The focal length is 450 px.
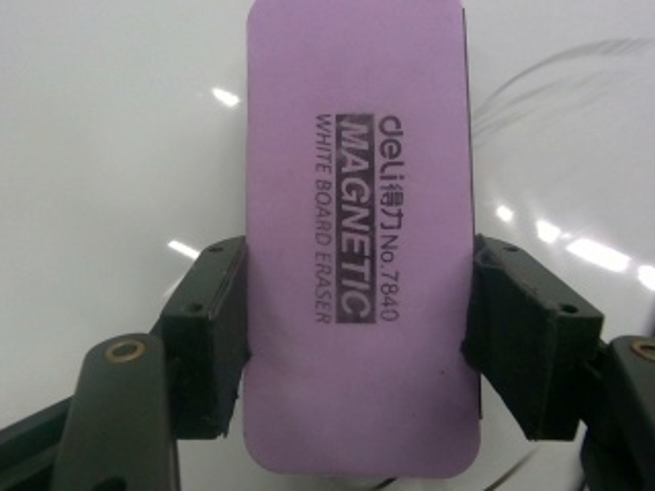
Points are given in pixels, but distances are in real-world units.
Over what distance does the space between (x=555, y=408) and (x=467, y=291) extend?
0.03 m

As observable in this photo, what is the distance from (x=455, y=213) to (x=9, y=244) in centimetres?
18.3

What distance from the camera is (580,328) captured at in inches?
2.73

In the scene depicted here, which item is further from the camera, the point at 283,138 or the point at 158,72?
the point at 158,72

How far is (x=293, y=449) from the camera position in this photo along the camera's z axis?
10.1 cm

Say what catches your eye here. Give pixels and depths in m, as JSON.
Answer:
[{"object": "purple magnetic whiteboard eraser", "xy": [357, 246], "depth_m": 0.103}]

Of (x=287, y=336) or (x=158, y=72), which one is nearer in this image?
(x=287, y=336)

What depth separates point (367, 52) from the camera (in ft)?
0.33

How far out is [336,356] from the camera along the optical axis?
0.10 metres

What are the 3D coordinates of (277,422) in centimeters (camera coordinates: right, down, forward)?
(-1.1, 4.0, 10.1)

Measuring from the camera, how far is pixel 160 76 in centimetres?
19.0

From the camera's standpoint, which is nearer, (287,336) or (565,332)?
(565,332)

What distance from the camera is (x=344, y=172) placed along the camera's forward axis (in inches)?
4.04

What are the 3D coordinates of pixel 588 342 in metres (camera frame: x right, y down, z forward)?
(0.041, 0.015, 0.070)

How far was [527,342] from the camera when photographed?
7.7cm

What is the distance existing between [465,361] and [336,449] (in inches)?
1.36

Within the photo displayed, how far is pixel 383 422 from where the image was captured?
0.10 m
